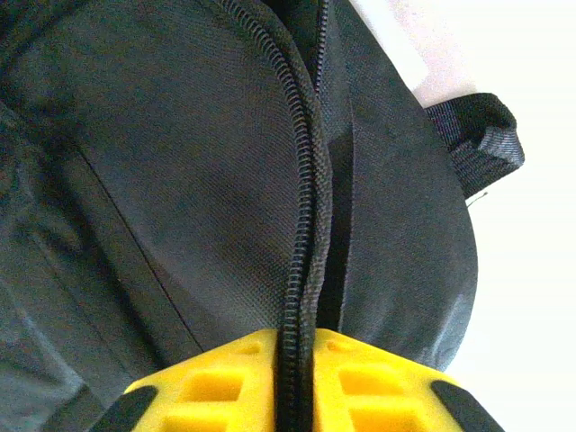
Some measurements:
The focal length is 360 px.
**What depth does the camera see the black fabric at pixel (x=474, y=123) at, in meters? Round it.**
It's 0.16 meters away.

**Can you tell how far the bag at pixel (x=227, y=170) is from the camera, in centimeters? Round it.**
Looks like 17 centimeters.

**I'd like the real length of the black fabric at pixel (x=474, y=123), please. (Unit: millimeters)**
Best guess, 42 millimeters.

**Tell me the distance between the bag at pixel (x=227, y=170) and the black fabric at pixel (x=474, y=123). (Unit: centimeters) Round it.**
12 centimeters

